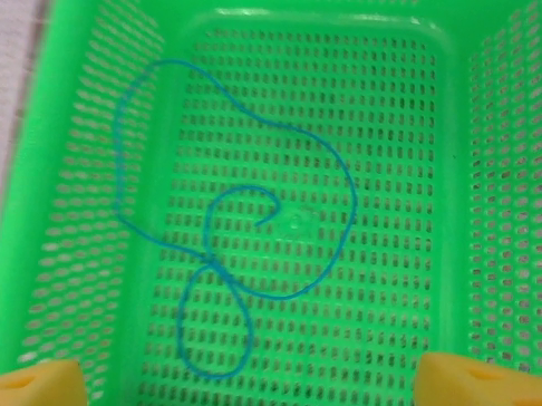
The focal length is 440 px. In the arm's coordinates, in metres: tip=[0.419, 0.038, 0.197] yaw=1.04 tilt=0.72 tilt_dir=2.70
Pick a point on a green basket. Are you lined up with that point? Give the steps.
Green basket: pixel (442, 61)
Where the gripper would land, going straight down: (271, 351)
Gap right in the image ~ 0.121 m
Gap up in the image ~ 0.185 m
Image right, in the arm's axes = (cos(yaw), sin(yaw)) = (cos(1.04), sin(1.04)) = (0.506, 0.862)
Image up, in the arm's axes = (-sin(yaw), cos(yaw)) = (-0.862, 0.506)
Move = gap right * image right + gap up * image up = 0.121 * (0.506, 0.862) + 0.185 * (-0.862, 0.506) = (-0.098, 0.198) m
New position = tip + move = (0.419, 0.038) + (-0.098, 0.198) = (0.321, 0.236) m
Length of the move = sqrt((-0.098)**2 + 0.198**2) = 0.221 m
Lined up (within 0.02 m)? 0.221 >= 0.02, so no
